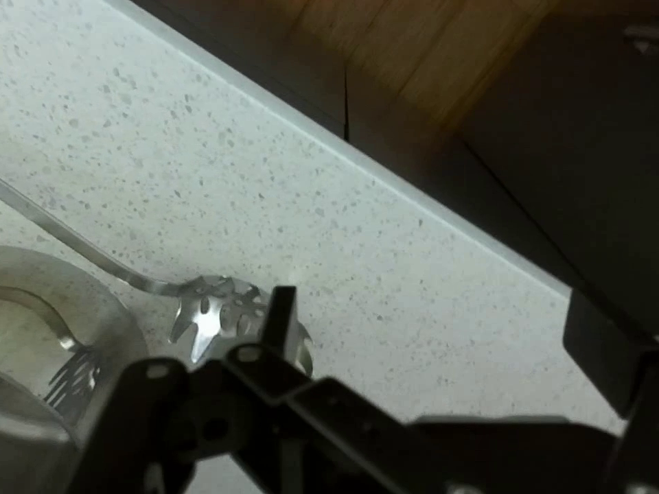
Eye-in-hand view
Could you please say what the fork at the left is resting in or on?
A round, shiny metal dish.
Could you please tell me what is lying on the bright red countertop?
The countertop is white with grey speckles, not red.
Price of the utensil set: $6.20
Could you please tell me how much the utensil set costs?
$6.20
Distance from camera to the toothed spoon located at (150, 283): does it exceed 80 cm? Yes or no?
No.
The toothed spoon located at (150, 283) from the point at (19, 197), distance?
About 8.5 cm.
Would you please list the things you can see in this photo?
I can see a speckled countertop, a metal pasta server, a fork in a round metal dish, part of a black gripper and some brown wooden flooring.
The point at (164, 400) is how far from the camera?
About 9.8 cm.
